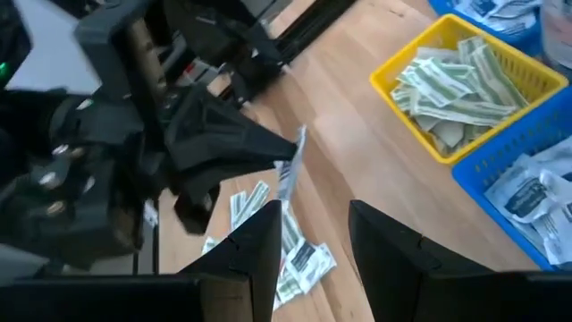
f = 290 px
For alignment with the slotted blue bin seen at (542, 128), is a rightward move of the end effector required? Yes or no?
Yes.
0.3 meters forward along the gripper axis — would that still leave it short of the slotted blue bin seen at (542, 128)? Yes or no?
No.
